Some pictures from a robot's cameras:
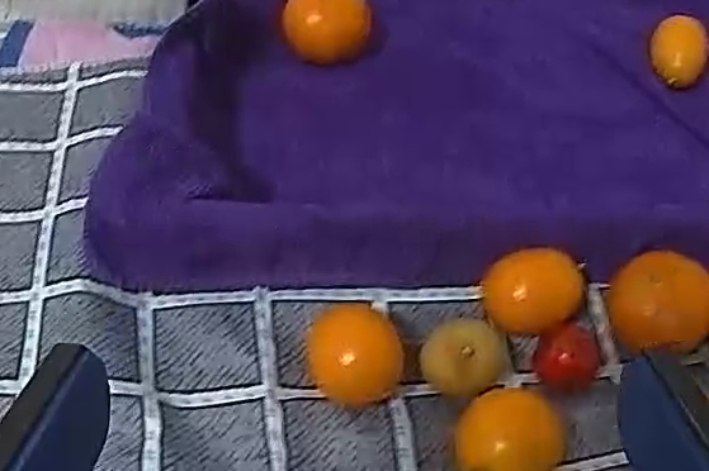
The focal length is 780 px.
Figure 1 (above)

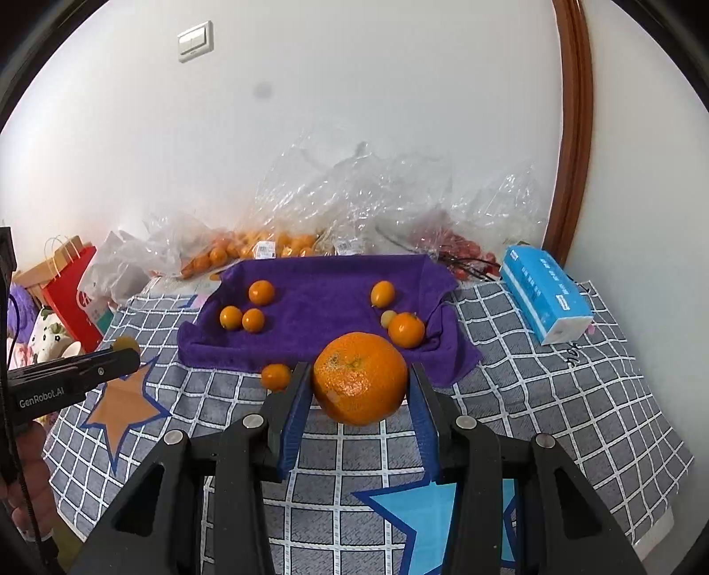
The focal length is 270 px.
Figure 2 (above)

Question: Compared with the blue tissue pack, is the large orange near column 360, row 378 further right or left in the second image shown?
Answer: Left.

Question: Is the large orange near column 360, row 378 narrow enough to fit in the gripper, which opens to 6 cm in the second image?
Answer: Yes.

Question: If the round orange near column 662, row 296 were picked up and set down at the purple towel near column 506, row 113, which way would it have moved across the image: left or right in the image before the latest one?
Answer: Left.

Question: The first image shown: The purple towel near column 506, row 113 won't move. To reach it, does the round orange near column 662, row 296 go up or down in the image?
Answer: Up.

